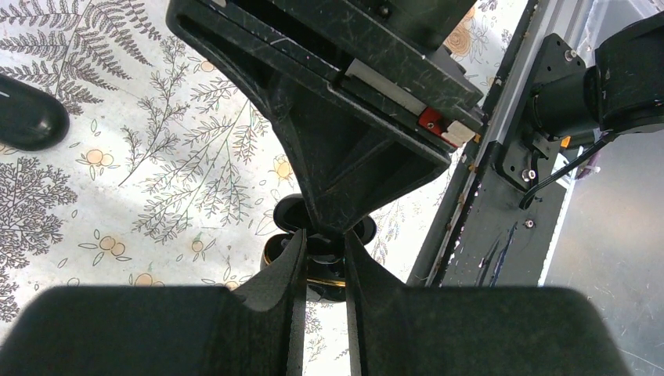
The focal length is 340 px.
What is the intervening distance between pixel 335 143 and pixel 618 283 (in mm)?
486

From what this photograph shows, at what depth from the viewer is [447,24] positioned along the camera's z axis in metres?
0.100

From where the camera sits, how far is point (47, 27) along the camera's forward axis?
22.9cm

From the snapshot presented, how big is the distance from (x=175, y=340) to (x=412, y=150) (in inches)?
3.85

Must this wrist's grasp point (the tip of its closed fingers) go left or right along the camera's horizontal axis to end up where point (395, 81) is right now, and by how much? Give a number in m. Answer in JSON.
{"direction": "right", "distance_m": 0.019}

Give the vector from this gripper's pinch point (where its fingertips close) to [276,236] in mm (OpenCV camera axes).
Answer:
(-26, 3, 16)

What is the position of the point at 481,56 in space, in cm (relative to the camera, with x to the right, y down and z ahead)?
(16.5, -15.1, 37.3)

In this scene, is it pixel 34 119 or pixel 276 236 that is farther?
pixel 34 119

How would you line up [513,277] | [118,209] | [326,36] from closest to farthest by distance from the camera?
[326,36]
[118,209]
[513,277]

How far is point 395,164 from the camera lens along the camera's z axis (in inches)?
5.20

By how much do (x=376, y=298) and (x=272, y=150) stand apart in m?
0.222

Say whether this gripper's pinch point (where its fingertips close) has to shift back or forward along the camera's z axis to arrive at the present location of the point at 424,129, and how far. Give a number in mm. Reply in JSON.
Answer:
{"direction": "back", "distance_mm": 37}

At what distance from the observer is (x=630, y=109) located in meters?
0.277

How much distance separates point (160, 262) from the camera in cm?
24.3

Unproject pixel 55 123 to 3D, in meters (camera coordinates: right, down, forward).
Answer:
(-0.177, -0.043, 0.211)

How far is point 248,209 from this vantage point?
0.268 metres

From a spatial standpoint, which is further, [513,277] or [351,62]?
[513,277]

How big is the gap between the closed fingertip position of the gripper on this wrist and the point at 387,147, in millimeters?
50

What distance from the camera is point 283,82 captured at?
107 millimetres

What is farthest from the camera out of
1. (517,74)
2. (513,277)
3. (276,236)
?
(517,74)

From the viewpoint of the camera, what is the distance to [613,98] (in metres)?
0.288

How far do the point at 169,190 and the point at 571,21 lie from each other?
1.697 ft

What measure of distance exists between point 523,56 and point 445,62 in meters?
0.366

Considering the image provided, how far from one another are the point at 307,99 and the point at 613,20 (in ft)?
1.851

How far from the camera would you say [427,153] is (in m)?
0.115

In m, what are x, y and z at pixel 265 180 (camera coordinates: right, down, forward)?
(-0.055, -0.009, 0.275)
